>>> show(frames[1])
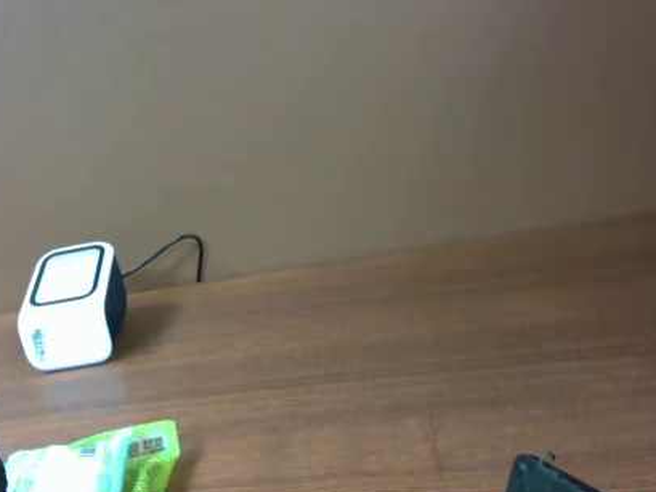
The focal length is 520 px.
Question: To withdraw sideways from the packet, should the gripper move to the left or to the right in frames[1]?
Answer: right

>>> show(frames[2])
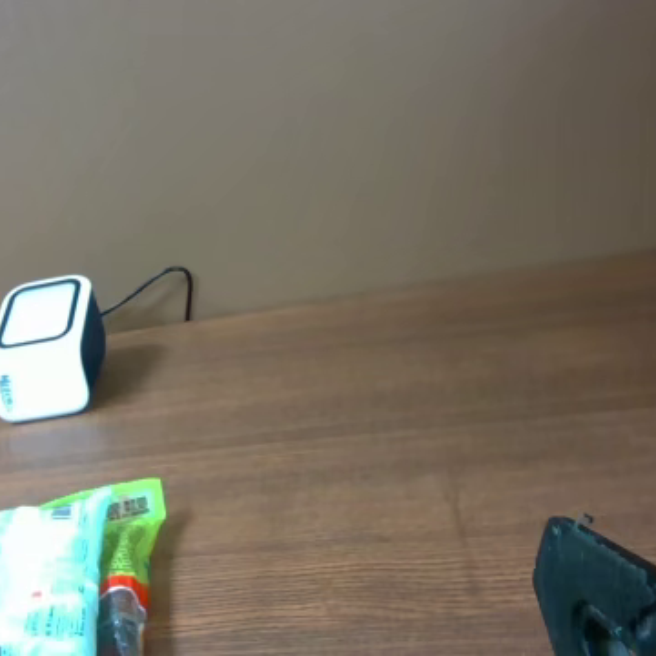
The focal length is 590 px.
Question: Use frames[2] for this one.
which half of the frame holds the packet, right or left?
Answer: left

